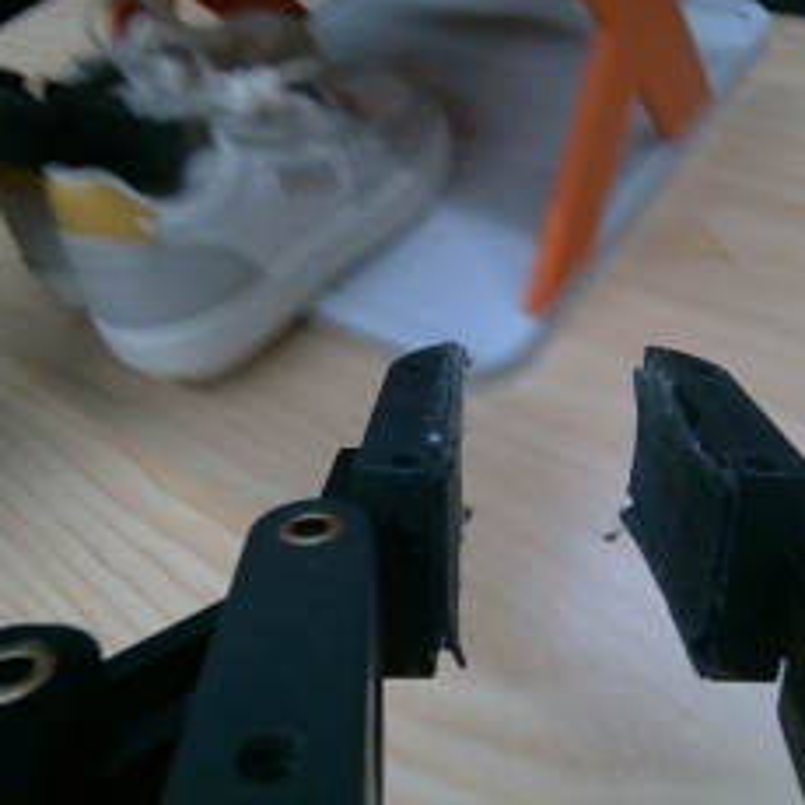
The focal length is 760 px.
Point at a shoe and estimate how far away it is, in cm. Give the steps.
Pixel: (208, 260)
Edges: (119, 48), (322, 284)
Apparent size = √((322 - 119)² + (284 - 48)²) = 311 px
Real size ≈ 10.5 cm
Depth = focal length × real size / apparent size = 760 × 10.5 / 311 = 25.7 cm
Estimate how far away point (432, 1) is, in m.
0.411
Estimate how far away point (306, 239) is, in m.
0.259
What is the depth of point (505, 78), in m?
0.353
